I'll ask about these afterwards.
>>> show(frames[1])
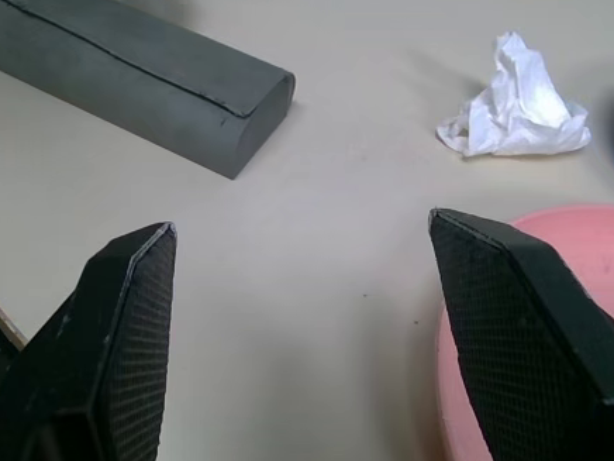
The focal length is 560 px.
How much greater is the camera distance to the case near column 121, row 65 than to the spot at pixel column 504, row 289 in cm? Approximately 15.0 centimeters
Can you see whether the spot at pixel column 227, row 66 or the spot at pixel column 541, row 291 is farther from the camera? The spot at pixel column 227, row 66
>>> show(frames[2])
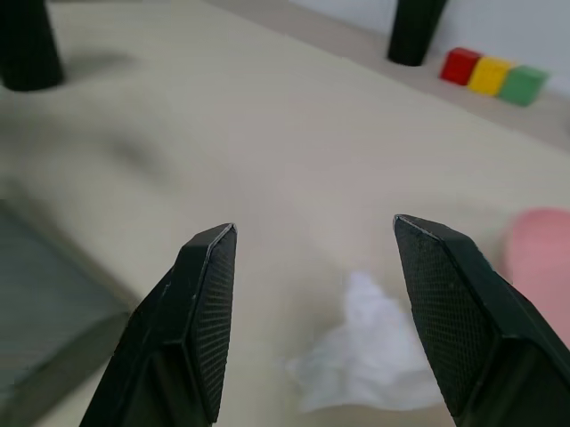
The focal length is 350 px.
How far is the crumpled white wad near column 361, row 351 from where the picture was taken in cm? Approximately 16.8 centimeters
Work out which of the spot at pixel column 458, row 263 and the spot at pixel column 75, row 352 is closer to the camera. The spot at pixel column 458, row 263
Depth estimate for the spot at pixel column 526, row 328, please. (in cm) Approximately 5.8 centimeters
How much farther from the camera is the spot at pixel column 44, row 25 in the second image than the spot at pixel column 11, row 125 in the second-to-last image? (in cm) 11.5 centimeters
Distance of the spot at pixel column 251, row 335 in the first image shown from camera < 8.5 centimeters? No
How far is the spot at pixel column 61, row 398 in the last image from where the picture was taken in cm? Approximately 14.6 centimeters
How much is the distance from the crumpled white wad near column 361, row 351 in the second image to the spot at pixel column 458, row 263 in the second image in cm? Approximately 11.4 centimeters
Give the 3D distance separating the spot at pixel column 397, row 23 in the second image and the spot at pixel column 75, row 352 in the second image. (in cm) Approximately 58.1 centimeters
